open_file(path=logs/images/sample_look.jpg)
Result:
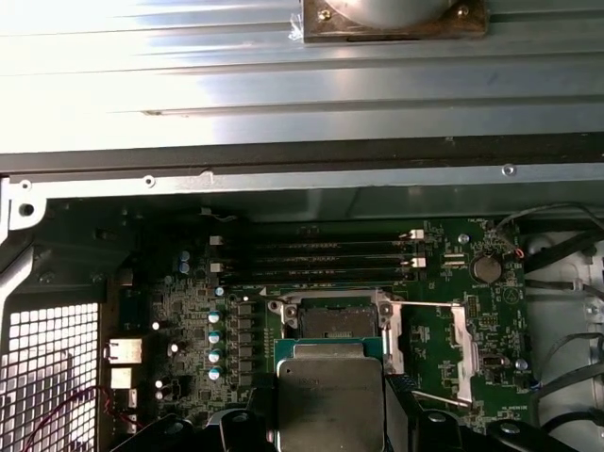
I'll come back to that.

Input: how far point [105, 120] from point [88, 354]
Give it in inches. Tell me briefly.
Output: 7.9 in or so.
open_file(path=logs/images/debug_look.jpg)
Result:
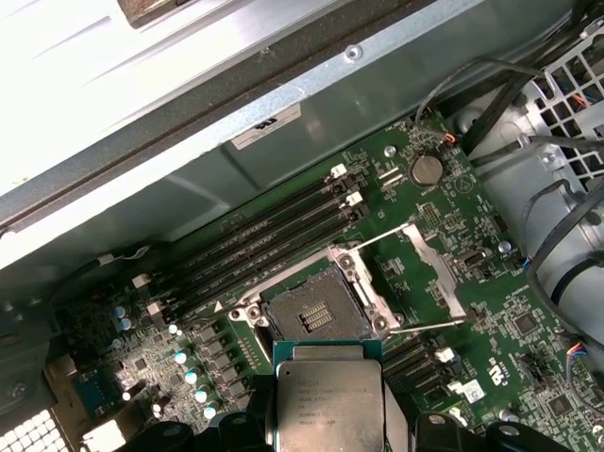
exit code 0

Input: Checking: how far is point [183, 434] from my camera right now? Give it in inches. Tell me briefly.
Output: 3.8 in, roughly.
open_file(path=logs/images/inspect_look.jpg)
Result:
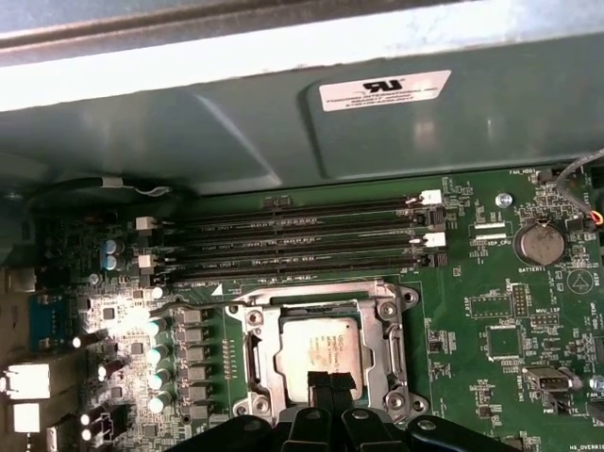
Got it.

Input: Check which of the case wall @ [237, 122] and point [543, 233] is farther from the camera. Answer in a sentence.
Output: Point [543, 233] is deeper.
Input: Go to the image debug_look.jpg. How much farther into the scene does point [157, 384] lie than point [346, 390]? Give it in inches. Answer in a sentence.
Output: Point [157, 384] is farther by 4.4 in.
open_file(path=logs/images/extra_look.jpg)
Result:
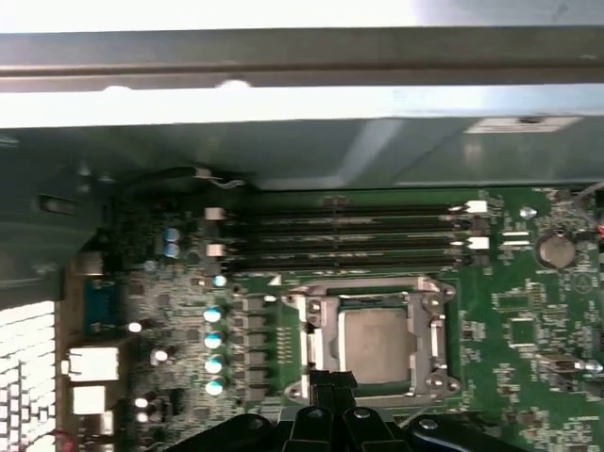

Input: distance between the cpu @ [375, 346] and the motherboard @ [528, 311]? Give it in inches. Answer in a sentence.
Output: The distance is about 3.9 in.
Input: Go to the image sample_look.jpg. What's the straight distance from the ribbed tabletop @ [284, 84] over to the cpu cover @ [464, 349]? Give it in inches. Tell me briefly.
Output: Around 9.8 in.
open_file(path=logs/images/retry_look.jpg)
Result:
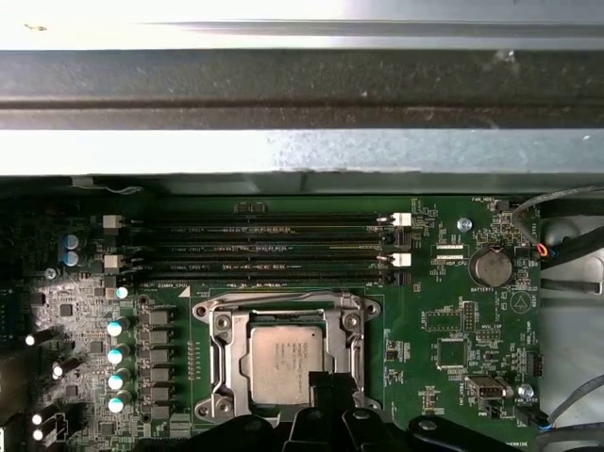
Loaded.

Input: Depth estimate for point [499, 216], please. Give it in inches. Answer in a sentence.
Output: It's 8.2 in away.
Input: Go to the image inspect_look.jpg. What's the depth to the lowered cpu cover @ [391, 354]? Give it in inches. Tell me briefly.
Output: 7.4 in from the camera.
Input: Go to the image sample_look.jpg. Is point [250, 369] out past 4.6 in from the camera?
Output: Yes
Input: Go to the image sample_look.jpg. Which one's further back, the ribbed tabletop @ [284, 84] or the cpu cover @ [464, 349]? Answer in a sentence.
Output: The ribbed tabletop is more distant.
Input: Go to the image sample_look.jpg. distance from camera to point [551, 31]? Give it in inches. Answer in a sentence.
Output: Its depth is about 12.6 in.
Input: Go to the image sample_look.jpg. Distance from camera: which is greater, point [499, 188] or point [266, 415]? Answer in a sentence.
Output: Point [499, 188] lies farther out.
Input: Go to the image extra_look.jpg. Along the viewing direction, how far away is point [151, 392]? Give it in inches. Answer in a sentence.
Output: That's 8.3 in.
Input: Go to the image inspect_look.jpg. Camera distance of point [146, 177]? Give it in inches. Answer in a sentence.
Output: It's 6.9 in away.
